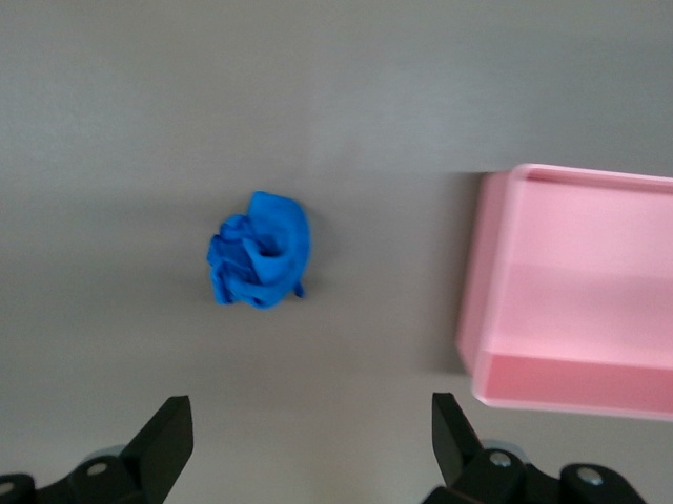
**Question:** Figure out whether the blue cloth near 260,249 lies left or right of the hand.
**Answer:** left

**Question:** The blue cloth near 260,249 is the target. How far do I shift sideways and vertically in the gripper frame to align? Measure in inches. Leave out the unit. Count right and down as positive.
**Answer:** (-2.8, -1.3)

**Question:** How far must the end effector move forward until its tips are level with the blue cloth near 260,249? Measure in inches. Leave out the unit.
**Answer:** 10.8

